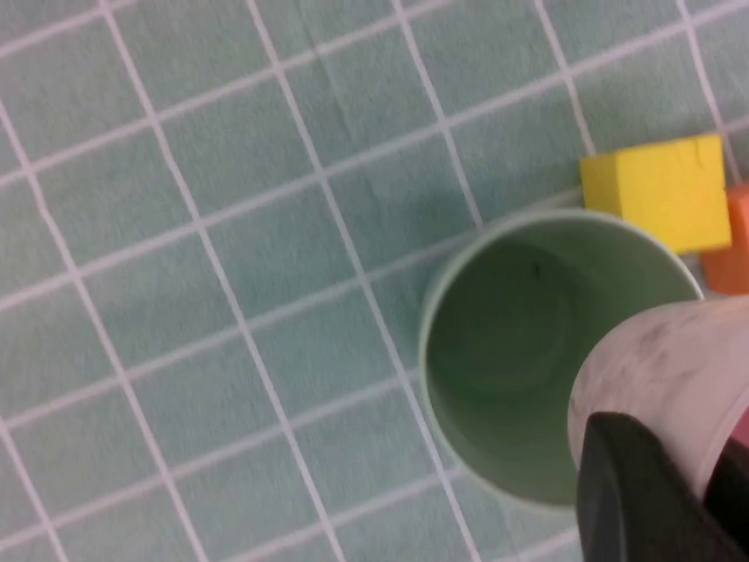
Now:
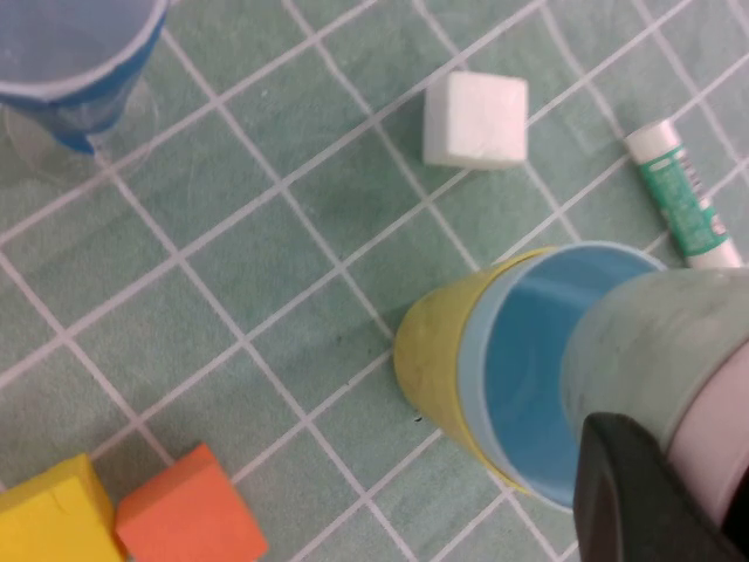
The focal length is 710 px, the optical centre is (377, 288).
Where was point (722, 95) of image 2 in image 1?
out of view
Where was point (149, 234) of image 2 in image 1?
out of view
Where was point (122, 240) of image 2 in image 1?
out of view
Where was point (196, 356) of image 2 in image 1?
out of view
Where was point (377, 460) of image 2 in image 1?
out of view
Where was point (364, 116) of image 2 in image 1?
out of view
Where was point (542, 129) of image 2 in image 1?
out of view
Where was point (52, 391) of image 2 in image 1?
[659, 76]
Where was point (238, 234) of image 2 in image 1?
out of view
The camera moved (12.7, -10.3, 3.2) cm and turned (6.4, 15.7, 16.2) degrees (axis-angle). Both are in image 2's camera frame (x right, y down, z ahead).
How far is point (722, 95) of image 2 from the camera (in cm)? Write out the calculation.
In image 1: out of view, so can't triangulate
Depth ≈ 36.6 cm
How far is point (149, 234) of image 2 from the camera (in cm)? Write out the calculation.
In image 1: out of view, so can't triangulate
Depth ≈ 28.2 cm
